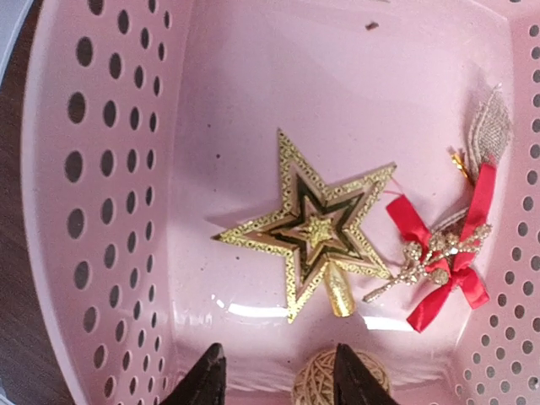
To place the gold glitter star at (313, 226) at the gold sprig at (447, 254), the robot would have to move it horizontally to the right in the image.
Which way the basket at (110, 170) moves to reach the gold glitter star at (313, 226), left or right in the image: right.
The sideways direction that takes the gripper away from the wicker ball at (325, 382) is left.
